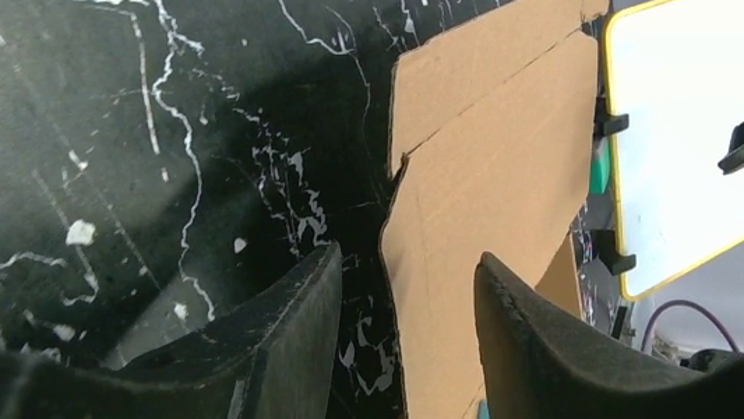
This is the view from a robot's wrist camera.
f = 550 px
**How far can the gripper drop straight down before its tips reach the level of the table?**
5.6 centimeters

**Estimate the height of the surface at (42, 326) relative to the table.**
0.0 centimeters

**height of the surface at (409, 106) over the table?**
5.3 centimeters

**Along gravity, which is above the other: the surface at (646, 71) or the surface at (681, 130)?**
the surface at (681, 130)

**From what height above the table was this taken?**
13.6 centimeters

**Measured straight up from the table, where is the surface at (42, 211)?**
0.0 centimeters

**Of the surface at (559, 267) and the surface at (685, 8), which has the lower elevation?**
the surface at (559, 267)

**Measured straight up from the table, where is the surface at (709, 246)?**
9.7 centimeters

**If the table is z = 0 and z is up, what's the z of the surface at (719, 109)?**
10.7 centimeters

